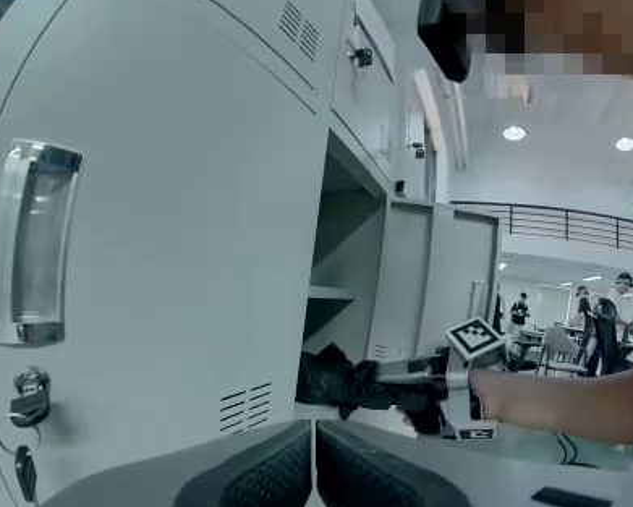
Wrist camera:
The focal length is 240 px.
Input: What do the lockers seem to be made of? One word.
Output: Metal
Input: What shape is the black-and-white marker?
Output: Square
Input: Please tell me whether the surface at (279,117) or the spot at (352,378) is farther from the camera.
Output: the spot at (352,378)
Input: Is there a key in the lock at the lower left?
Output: Yes, there is.
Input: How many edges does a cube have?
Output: A cube has 12 edges.
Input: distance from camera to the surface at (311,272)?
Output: 64.9 cm
